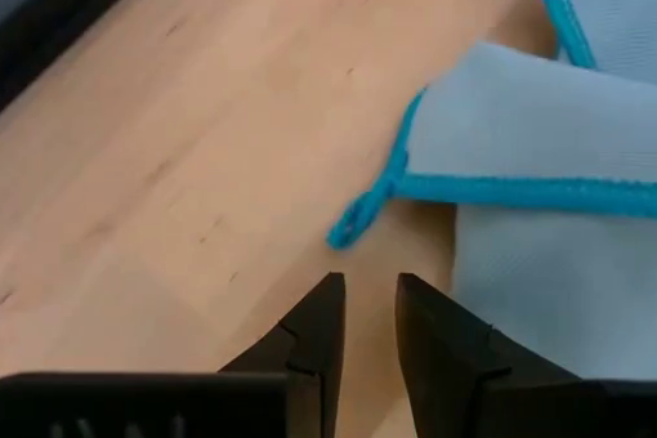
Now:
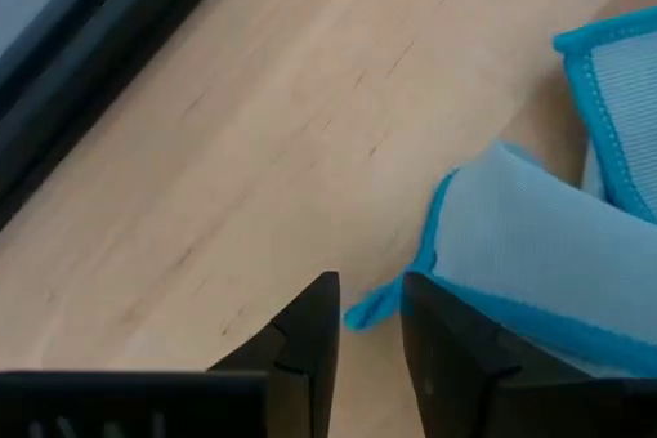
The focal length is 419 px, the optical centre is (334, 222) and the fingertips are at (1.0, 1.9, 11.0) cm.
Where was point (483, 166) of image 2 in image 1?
[465, 65]
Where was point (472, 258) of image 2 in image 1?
[451, 148]
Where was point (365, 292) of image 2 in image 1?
[344, 201]
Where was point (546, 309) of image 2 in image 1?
[540, 177]
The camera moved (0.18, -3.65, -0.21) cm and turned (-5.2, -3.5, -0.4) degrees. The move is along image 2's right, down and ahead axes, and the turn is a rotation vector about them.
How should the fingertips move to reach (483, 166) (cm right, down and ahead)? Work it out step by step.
Same point in image 1: (465, 65)
Lens distortion: small
With the camera's turn undone = (465, 65) rotated by (5.2, 3.5, 0.4) degrees = (501, 17)
Shift in y = 17 - 166 = -149 px
Pixels from centre = 17 - 222 = -205 px
Depth = (focal length · move down - pixels from centre · move ahead) / shift = (419 · (-3.65) - (-205) · (-0.21)) / (-149) = (-1529.35 - 43.05) / (-149) = -1572.4 / (-149) = 10.6 cm
Right of the camera = (x - centre x) · depth / focal length = (483 - 334) · 10.6 / 419 = 3.8 cm
Down from the camera = (y - centre y) · depth / focal length = (166 - 222) · 10.6 / 419 = -1.4 cm
From the fingertips = (right, down, depth) - fingertips = (3.8, -1.4, 10.6) - (1.0, 1.9, 11.0) = (2.8, -3.3, -0.4) cm
If I closed now, would that point be between the fingertips? no
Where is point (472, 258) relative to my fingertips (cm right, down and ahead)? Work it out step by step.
Same point in image 1: (451, 148)
Lens distortion: small
With the camera's turn undone = (451, 148) rotated by (5.2, 3.5, 0.4) degrees = (483, 107)
Shift in y = 107 - 258 = -151 px
Pixels from centre = 107 - 222 = -115 px
Depth = (focal length · move down - pixels from centre · move ahead) / shift = (419 · (-3.65) - (-115) · (-0.21)) / (-151) = (-1529.35 - 24.15) / (-151) = -1553.5 / (-151) = 10.3 cm
Right of the camera = (x - centre x) · depth / focal length = (472 - 334) · 10.3 / 419 = 3.4 cm
Down from the camera = (y - centre y) · depth / focal length = (258 - 222) · 10.3 / 419 = 0.9 cm
From the fingertips = (right, down, depth) - fingertips = (3.4, 0.9, 10.3) - (1.0, 1.9, 11.0) = (2.4, -1.0, -0.7) cm
If I closed now, would that point be between the fingertips? maybe
